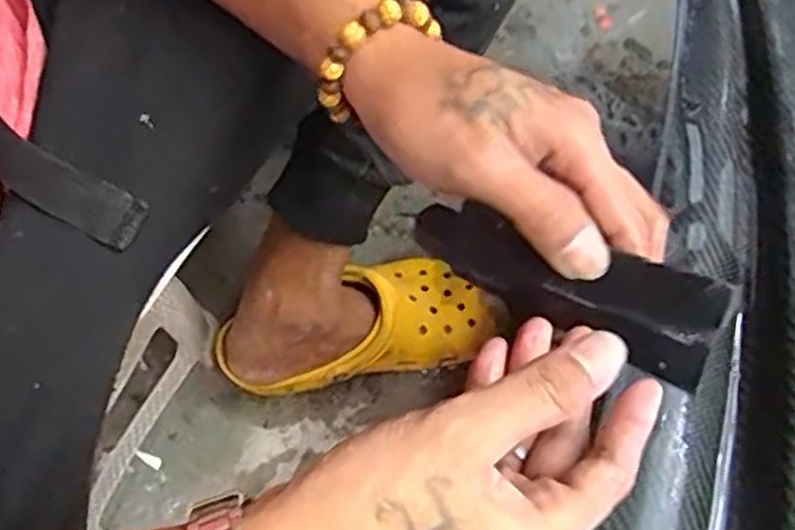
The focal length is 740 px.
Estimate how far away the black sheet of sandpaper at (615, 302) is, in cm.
31.4
